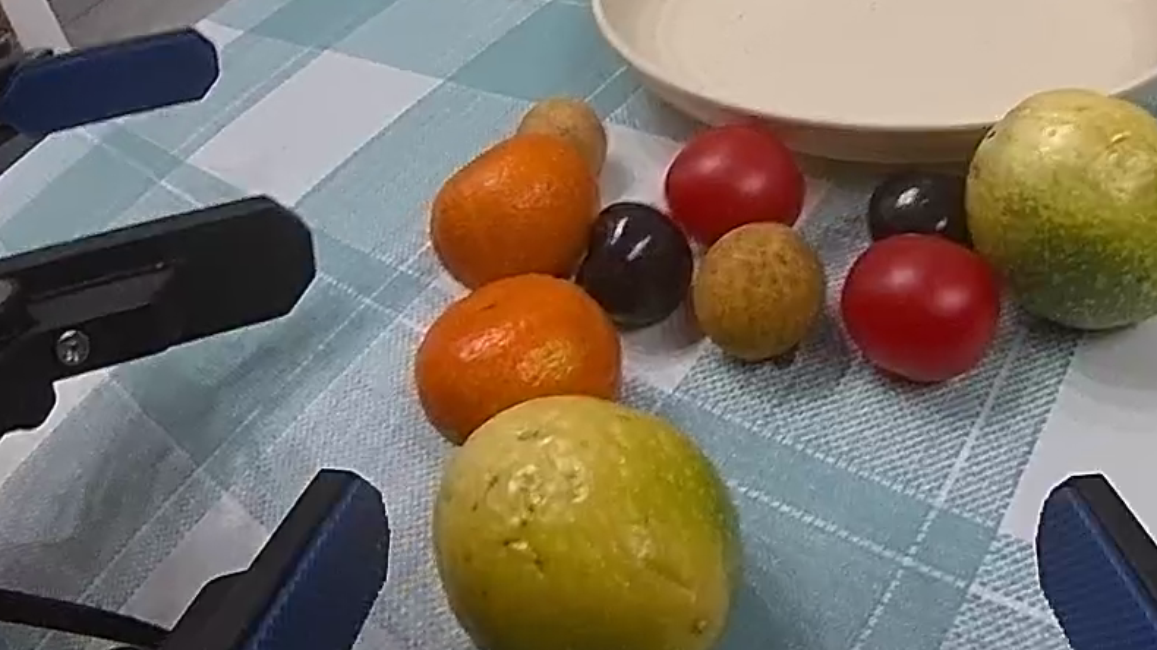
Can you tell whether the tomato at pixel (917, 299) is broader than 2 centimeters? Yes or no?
Yes.

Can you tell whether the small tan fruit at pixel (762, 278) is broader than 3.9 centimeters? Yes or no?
No.

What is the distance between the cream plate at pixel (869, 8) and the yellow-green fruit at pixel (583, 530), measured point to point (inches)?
Approximately 8.6 inches.

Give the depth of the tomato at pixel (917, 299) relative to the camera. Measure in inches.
Its depth is about 6.5 inches.

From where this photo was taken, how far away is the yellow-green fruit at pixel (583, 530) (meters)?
Estimated at 0.116 meters.

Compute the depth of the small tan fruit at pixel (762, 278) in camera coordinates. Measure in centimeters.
The depth is 17.6 centimeters.

